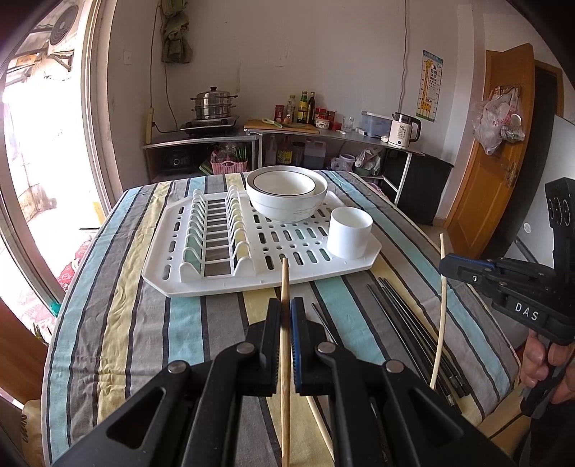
Q: To stretch a string straight from the camera to one object, which needs the longer string, the light wooden chopstick at (285, 359) or the white cylindrical utensil cup at (350, 234)? Format: JSON
A: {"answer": "the white cylindrical utensil cup"}
Q: Suppose a radar at the camera lens pinged once. Would the echo off the white cylindrical utensil cup at (350, 234) arrive after the echo off the light wooden chopstick at (285, 359)? Format: JSON
A: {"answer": "yes"}
Q: With scissors working down from the picture's top, which of the white cylindrical utensil cup at (350, 234) or the light wooden chopstick at (285, 359) do they reach first? Format: JSON
A: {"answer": "the white cylindrical utensil cup"}
Q: Suppose the photo is turned upside down. Does the white cylindrical utensil cup at (350, 234) end up nearer the bottom than the light wooden chopstick at (285, 359)? Format: JSON
A: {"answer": "yes"}
